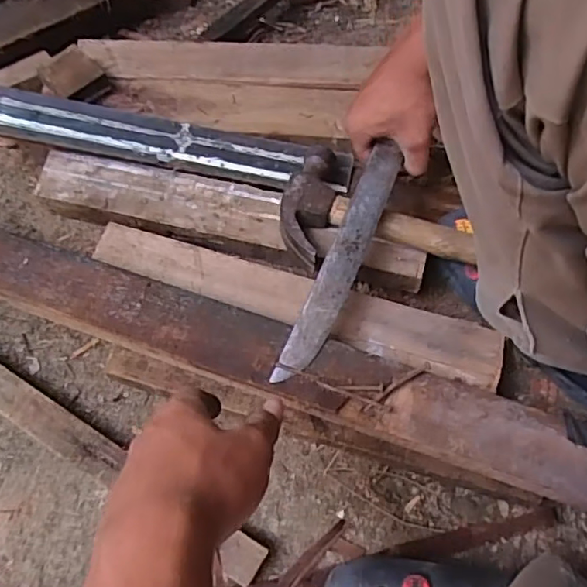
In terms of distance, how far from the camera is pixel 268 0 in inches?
27.25

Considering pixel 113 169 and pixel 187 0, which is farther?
pixel 187 0

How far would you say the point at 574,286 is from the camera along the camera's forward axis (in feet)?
1.00

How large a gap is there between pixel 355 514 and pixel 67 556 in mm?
247

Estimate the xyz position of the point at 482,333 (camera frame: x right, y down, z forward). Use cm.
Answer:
(17.4, 3.7, 51.3)

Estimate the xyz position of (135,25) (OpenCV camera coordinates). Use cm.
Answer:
(-19.7, -33.4, 72.0)

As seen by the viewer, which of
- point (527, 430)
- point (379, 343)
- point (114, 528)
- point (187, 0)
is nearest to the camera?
point (114, 528)

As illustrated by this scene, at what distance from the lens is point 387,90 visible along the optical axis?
488 mm

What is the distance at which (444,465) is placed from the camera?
473mm

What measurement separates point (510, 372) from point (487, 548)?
166mm

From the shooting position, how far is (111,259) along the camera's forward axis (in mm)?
541

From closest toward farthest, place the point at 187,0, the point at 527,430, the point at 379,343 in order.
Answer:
the point at 527,430 < the point at 379,343 < the point at 187,0

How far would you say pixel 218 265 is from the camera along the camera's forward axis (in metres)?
0.54

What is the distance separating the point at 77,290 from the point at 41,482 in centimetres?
17.4

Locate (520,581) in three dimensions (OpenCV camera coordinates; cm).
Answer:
(13.6, 17.2, 33.2)

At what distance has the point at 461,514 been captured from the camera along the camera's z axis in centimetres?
49.5

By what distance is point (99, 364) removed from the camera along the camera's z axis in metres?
0.55

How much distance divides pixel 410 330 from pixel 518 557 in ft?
0.71

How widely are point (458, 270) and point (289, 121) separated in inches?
9.37

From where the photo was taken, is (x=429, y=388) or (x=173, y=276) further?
(x=173, y=276)

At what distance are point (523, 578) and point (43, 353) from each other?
1.484ft

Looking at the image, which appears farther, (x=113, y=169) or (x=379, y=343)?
(x=113, y=169)

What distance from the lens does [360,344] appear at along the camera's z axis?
1.684 feet
